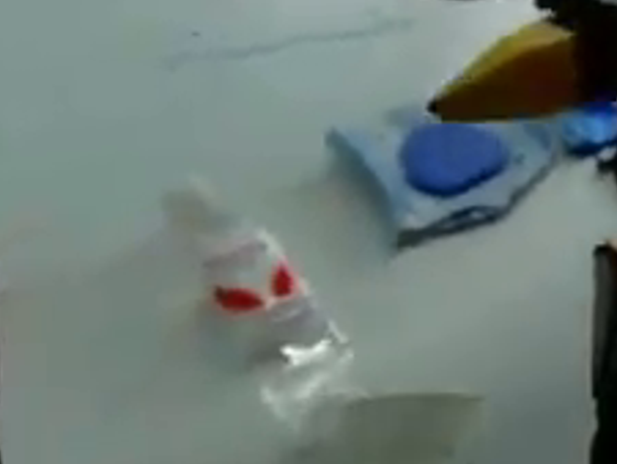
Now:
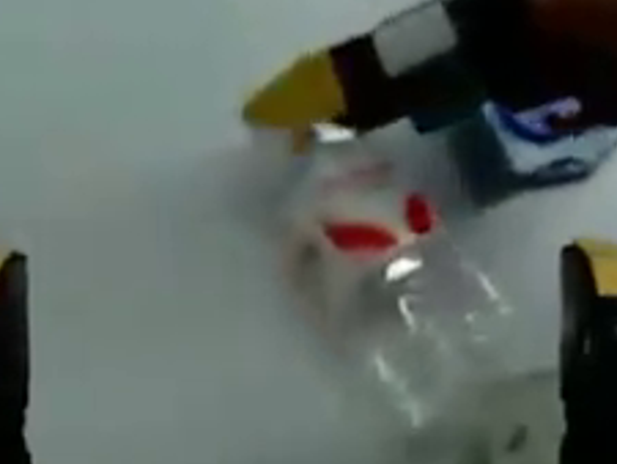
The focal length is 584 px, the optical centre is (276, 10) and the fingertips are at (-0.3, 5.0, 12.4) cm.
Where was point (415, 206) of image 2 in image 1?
[279, 273]
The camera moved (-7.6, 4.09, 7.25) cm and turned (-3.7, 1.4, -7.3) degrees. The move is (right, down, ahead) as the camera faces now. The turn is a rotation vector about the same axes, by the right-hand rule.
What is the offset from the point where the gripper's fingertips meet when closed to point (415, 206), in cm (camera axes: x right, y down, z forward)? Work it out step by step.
Same point in image 1: (279, 273)
Lens distortion: noticeable, but triangulation still works here
Without the rotation = (279, 273) rotated by (3.7, -1.4, 7.3) degrees = (235, 227)
Disparity in x = 235 - 415 = -180 px
Pixels from centre = 235 - 276 = -41 px
Depth = (focal length * move right - pixels from centre * move ahead) / disparity = (584 * (-7.6) - (-41) * 7.25) / (-180) = (-4438.4 - (-297.25)) / (-180) = -4141.15 / (-180) = 23.0 cm
Right of the camera ~ 5.8 cm
Down from the camera ~ 8.2 cm
Offset = (right, down, depth) - fingertips = (5.8, 8.2, 23.0) - (-0.3, 5.0, 12.4) = (6.1, 3.2, 10.6) cm
Is that point where the fingertips would close? no
